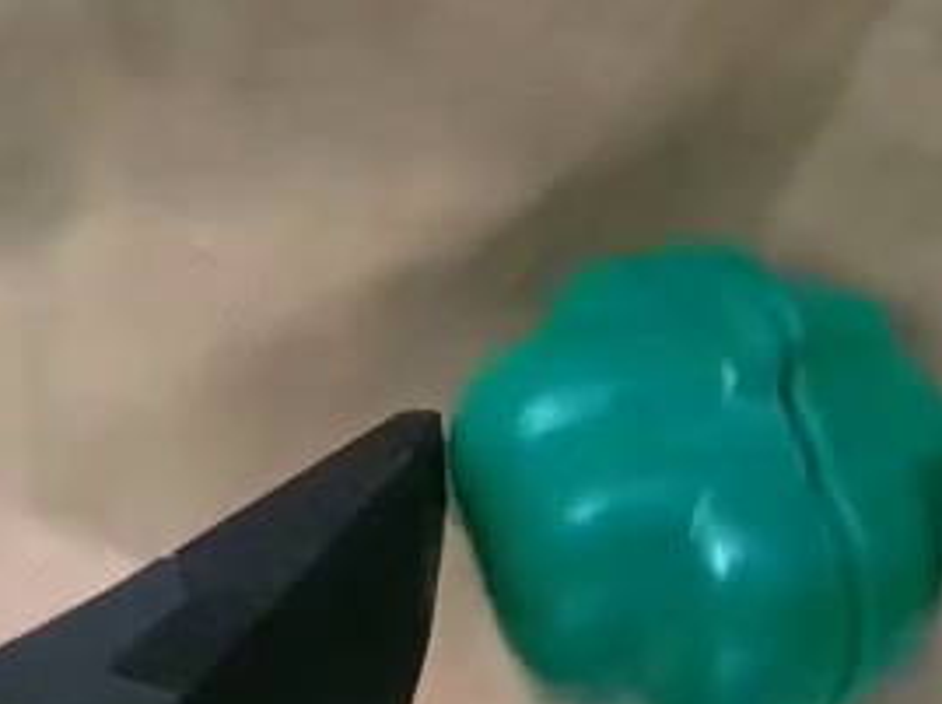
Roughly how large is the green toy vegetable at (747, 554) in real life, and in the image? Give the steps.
True span ≈ 4.4 cm
Edge pixels: (554, 293), (856, 701)
Apparent span = √((856 − 554)² + (701 − 293)²) = 508 px
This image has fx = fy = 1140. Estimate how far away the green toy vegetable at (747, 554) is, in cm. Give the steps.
Depth = focal length × true span ÷ apparent span = 1140 × 4.4 ÷ 508 = 9.9 cm
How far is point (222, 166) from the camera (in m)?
0.114
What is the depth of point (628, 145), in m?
0.109
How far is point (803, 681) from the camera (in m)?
0.091
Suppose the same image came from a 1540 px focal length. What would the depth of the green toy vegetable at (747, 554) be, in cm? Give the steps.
Depth = focal length × true span ÷ apparent span = 1540 × 4.4 ÷ 508 = 13.3 cm
